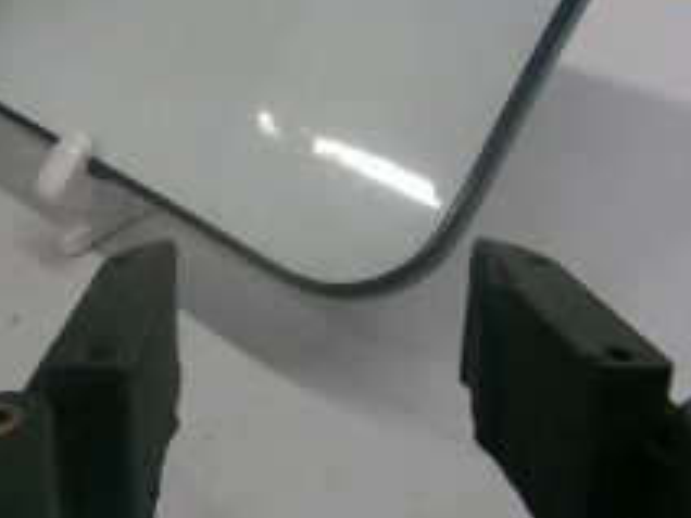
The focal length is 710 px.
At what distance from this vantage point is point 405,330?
0.208 metres

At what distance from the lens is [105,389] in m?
0.070

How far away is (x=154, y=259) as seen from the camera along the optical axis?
100mm

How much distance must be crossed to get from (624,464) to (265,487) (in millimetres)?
109

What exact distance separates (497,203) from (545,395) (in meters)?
0.175

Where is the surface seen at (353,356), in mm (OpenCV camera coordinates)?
(2, 27, 199)

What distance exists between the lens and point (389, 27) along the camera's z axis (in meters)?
0.182

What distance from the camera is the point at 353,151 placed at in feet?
0.586

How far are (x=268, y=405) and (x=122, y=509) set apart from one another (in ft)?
0.369

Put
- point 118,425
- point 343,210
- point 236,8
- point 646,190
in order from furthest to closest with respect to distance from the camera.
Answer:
1. point 646,190
2. point 236,8
3. point 343,210
4. point 118,425

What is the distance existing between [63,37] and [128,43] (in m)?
0.028

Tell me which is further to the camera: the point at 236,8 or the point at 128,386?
the point at 236,8

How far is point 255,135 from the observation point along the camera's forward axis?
189mm

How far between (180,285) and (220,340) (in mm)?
26

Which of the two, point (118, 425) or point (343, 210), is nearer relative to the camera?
point (118, 425)

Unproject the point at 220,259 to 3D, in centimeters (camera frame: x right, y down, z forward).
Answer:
(-4.1, 0.0, 22.4)

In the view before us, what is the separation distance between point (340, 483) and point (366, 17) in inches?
4.62

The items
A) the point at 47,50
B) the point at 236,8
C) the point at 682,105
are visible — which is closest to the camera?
the point at 236,8

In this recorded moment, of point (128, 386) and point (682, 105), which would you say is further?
point (682, 105)

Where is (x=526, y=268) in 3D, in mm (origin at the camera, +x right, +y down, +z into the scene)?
(23, 1, 95)

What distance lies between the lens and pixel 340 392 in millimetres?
191

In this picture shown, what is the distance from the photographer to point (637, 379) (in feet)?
0.243

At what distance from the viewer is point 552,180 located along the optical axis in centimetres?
26.1
